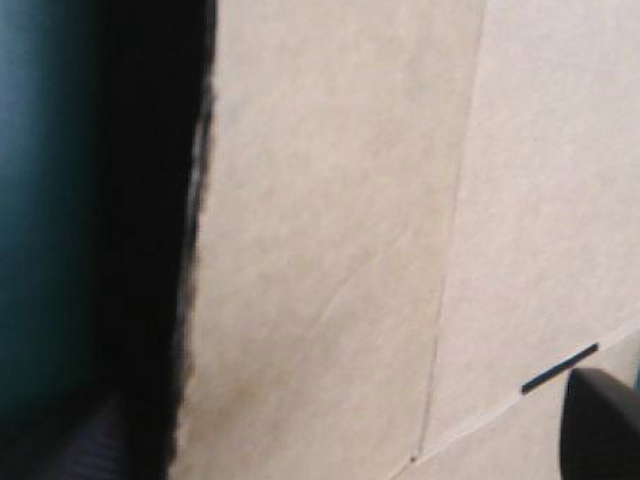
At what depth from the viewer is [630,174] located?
25.6 cm

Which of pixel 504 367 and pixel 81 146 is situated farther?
pixel 504 367

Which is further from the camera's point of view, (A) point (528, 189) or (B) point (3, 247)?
(A) point (528, 189)

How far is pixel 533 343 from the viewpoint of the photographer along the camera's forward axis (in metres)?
0.23

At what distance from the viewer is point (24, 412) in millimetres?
113

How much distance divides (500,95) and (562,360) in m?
0.12

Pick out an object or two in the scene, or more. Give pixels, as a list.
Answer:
- box (364, 218)

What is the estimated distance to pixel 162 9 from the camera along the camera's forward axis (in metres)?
0.11

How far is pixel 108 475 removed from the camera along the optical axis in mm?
106

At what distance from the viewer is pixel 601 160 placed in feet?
0.77

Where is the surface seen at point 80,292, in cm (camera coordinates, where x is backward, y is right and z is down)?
(-11.4, -3.8, 0.8)

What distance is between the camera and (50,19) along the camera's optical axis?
4.02 inches

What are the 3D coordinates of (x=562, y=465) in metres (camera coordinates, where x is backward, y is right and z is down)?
(-0.118, 0.041, 0.038)

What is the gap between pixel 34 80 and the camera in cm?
10.3

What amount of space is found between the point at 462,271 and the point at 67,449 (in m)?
0.12

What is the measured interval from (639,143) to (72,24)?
0.701 ft

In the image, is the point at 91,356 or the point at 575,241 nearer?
the point at 91,356
